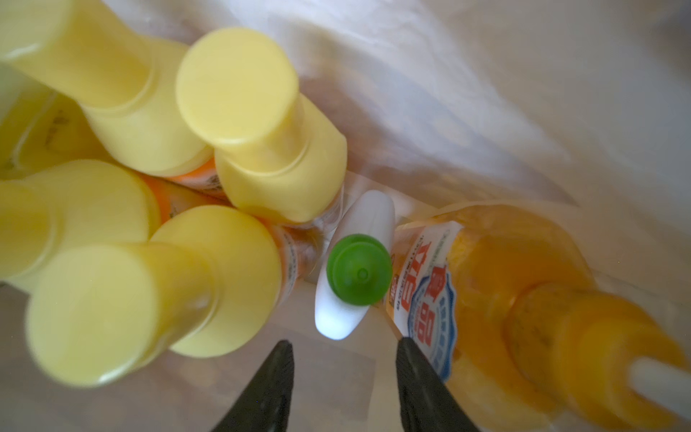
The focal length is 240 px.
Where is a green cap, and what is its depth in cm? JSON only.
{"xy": [358, 266], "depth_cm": 9.7}
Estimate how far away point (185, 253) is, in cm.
6.6
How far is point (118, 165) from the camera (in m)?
0.099
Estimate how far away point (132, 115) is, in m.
0.083
